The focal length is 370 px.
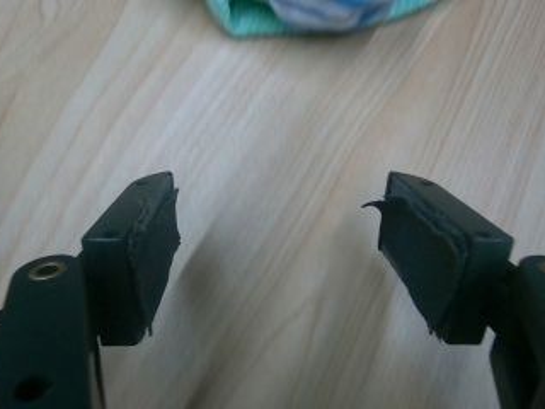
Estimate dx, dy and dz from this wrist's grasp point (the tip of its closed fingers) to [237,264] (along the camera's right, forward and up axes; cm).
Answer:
(-1.5, 0.0, -1.6)

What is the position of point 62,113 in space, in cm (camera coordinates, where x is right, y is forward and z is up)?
(-7.8, 13.3, 3.4)

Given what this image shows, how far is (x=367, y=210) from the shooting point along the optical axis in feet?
0.39

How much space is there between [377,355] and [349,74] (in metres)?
0.10

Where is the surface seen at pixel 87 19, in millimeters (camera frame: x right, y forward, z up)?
(-78, 152, 78)

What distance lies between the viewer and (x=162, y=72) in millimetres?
140

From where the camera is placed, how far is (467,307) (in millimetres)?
73

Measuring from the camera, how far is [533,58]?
0.14 meters

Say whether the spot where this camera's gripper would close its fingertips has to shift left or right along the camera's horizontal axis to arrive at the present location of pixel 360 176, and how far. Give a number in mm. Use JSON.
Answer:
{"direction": "right", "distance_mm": 25}

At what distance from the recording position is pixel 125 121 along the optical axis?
0.432ft

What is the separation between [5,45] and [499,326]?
0.19m

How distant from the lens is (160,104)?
13.5cm

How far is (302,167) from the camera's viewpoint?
0.12 metres

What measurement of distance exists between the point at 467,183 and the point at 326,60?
67mm

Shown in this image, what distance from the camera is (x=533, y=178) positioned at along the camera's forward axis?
124 millimetres

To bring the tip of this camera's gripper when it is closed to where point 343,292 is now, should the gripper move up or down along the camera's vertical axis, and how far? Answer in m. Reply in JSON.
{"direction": "down", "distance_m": 0.024}

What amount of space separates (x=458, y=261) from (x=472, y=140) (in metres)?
0.07

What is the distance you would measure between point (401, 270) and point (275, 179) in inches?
1.97

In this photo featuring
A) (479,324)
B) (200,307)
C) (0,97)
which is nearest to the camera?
(479,324)

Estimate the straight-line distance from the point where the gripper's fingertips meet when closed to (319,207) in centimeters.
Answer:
1.3

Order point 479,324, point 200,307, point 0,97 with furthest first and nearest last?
point 0,97 > point 200,307 > point 479,324

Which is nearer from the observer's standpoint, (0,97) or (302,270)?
(302,270)

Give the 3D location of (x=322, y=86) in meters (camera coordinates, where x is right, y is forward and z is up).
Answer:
(0.018, 0.138, 0.044)

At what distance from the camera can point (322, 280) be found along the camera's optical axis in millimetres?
111

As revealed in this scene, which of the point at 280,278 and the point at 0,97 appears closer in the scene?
the point at 280,278

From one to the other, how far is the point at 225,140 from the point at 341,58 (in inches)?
2.21

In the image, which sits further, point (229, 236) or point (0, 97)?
point (0, 97)
